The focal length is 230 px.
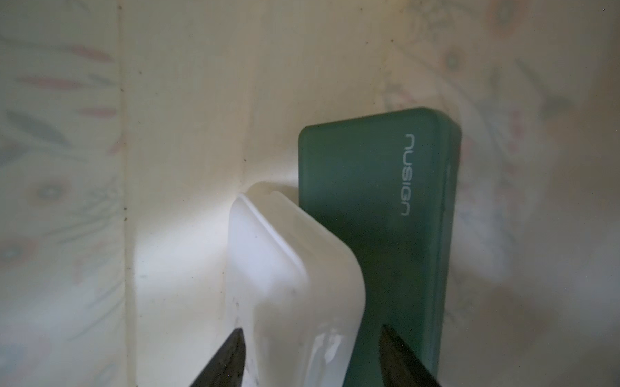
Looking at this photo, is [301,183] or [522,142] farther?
[301,183]

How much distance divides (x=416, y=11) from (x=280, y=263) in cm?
11.9

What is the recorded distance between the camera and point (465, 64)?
9.9 cm

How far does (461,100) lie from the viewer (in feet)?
0.33

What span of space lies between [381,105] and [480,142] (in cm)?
4.6

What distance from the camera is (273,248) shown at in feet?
0.31

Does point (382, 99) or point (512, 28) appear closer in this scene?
point (512, 28)

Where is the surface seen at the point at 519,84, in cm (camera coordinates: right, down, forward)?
(7.8, -3.8, 9.0)

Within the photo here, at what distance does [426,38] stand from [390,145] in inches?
1.90

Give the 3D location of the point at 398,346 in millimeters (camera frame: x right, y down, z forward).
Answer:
(31, 49, 79)

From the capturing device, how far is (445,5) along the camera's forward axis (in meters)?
0.10

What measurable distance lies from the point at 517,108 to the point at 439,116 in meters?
0.03

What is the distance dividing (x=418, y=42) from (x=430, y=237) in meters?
0.08

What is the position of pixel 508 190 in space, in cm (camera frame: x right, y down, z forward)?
(8.1, -0.1, 9.7)

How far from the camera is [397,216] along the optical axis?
98 millimetres

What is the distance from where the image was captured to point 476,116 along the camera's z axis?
0.10 m

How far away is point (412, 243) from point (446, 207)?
21 millimetres

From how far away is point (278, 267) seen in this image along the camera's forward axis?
88 mm

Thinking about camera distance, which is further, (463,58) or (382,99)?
(382,99)

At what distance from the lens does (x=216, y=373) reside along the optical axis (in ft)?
0.22

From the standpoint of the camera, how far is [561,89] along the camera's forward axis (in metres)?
0.08
